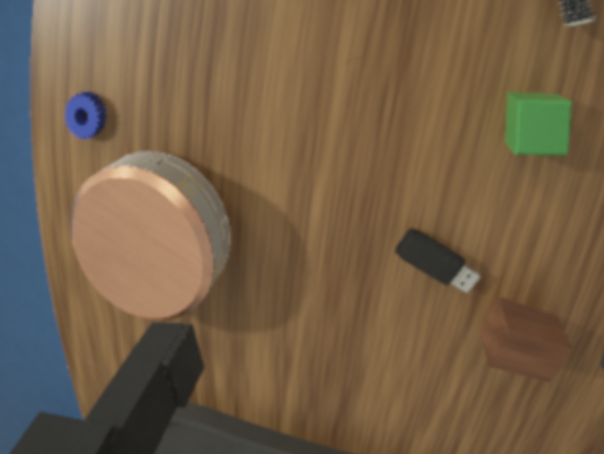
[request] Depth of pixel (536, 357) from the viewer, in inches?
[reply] 8.5 in
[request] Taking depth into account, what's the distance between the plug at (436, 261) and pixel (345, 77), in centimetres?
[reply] 9.9 cm
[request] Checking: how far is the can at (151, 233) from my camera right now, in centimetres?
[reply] 22.6 cm
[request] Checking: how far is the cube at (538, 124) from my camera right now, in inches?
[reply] 7.1 in
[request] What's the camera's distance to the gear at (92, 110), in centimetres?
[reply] 23.7 cm
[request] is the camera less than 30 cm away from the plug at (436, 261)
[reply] yes
